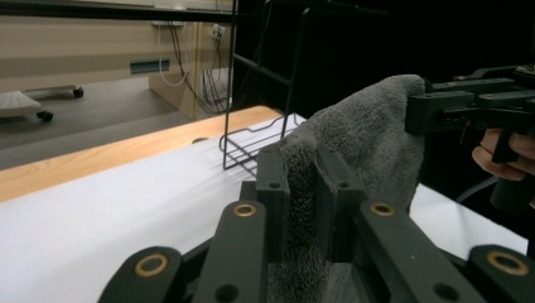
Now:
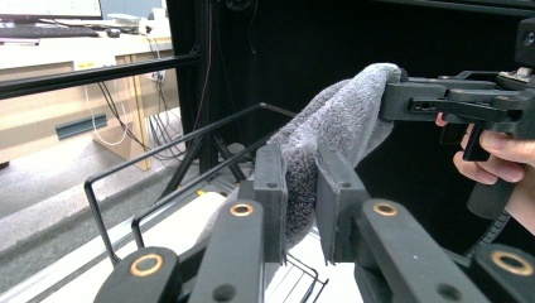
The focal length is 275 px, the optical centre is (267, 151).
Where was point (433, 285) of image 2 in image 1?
on the gripper
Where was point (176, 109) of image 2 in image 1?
[227, 68]
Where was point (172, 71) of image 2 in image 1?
[229, 31]
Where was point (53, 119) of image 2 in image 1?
[129, 54]
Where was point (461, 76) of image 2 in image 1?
moved
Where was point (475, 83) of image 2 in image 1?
moved
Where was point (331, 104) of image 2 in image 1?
moved
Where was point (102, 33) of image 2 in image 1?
out of view
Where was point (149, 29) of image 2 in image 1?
out of view
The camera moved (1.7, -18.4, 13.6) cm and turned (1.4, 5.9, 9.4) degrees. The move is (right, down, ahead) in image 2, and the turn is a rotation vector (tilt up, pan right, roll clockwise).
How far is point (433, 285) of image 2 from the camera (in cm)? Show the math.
Match in image 1: it moves with the camera, so can't triangulate
Depth ≈ 4.6 cm
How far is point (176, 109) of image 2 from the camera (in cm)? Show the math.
Match in image 1: (227, 68)
Lens distortion: small
With the camera's turn undone = (227, 68) rotated by (-1.4, -5.9, -9.4) degrees = (185, 84)
Parallax in y = 84 − 109 = -25 px
Pixels from centre = 84 − 151 = -67 px
Depth = (focal length × move down − pixels from centre × move ahead) ÷ parallax = (275 × (-18.4) − (-67) × 13.6) ÷ (-25) = (-5060 − (-911.2)) ÷ (-25) = -4148.8 ÷ (-25) = 166.0 cm
